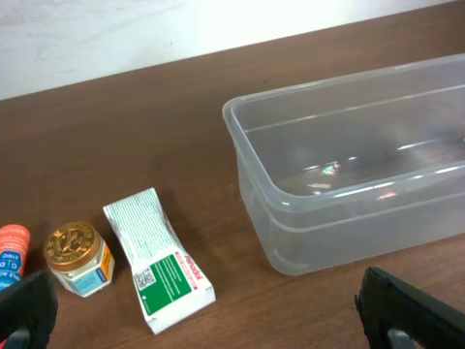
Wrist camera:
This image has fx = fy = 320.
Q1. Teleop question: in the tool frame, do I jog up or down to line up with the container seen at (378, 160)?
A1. Down

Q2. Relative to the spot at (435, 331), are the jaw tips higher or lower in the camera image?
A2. Higher

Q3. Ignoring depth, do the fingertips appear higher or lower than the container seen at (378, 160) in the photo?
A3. Lower

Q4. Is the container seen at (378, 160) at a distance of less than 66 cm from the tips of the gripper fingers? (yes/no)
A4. Yes

